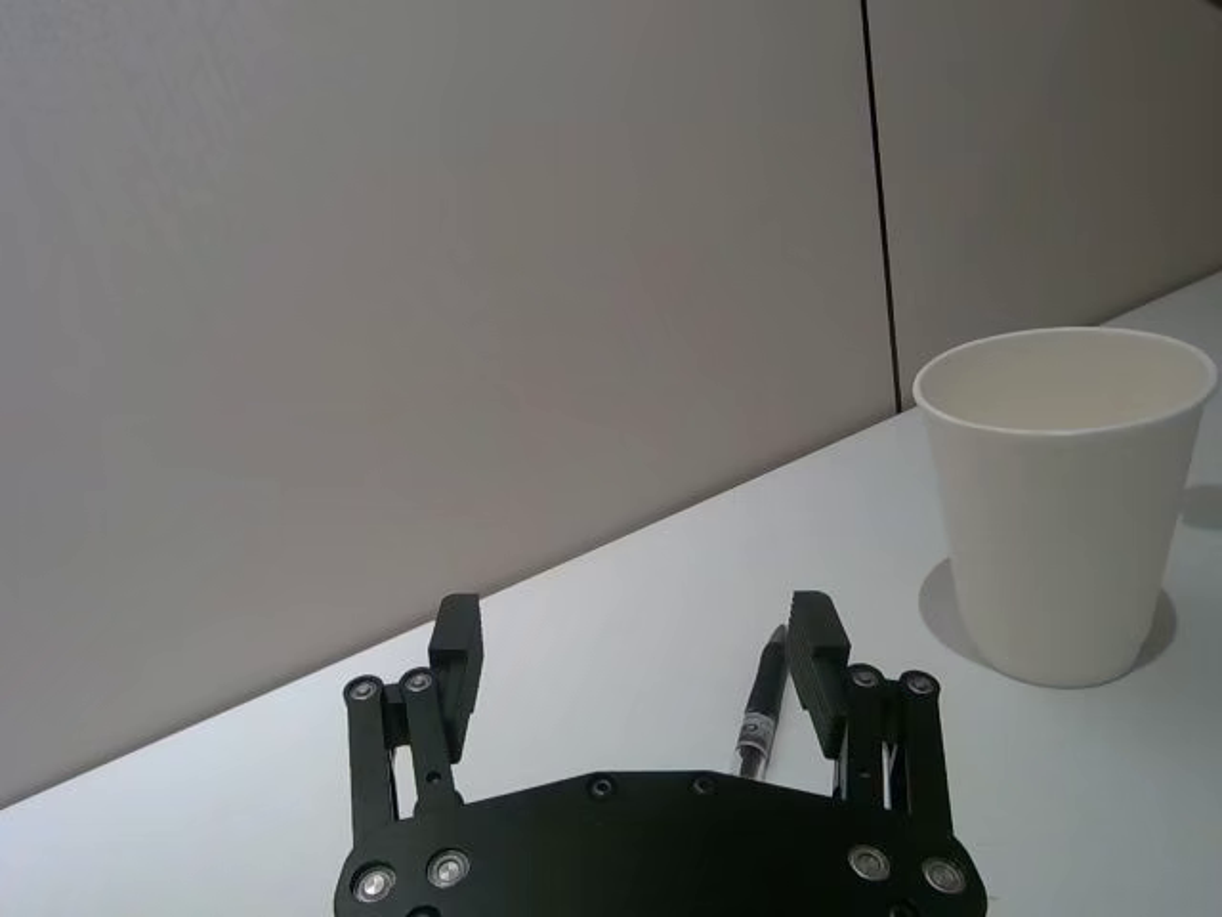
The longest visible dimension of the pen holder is 129 millimeters.
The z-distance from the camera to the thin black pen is 292 millimeters.
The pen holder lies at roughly 224 millimeters from the camera.
